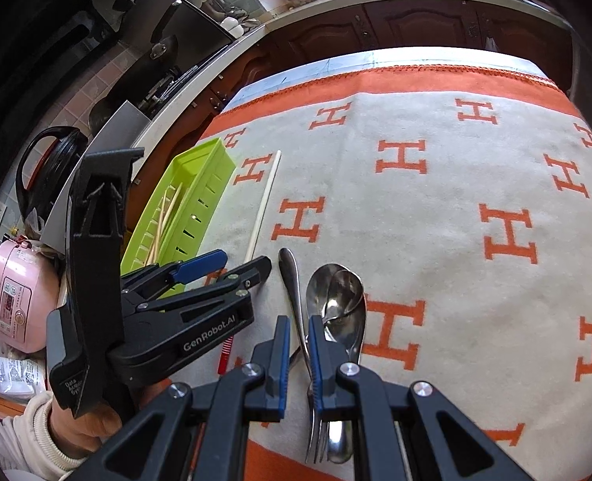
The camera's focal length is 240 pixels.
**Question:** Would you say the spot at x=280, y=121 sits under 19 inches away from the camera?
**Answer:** Yes.

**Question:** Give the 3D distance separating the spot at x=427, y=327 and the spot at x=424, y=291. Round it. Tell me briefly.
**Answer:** Looks like 1 inch.

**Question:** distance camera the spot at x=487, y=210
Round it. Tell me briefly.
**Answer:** I'd say 5 inches.

